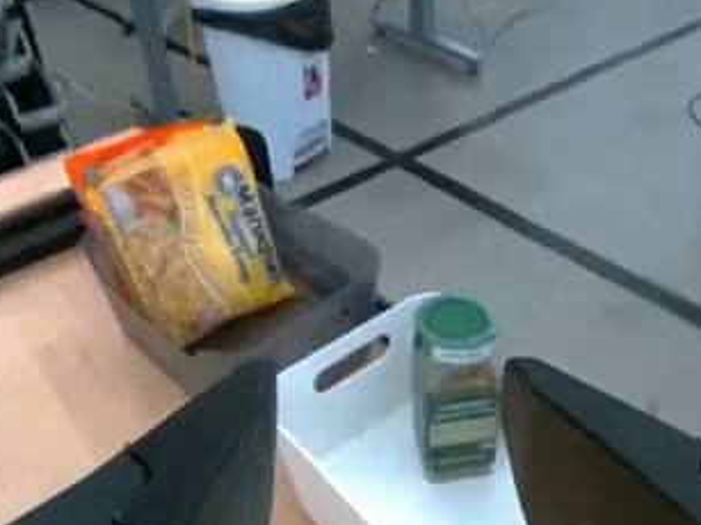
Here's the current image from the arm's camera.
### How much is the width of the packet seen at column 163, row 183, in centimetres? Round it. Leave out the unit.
11

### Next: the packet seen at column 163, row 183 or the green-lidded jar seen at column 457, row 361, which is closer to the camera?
green-lidded jar

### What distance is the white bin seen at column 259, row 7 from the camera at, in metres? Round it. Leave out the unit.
2.07

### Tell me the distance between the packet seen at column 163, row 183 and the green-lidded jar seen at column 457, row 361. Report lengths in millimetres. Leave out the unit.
252

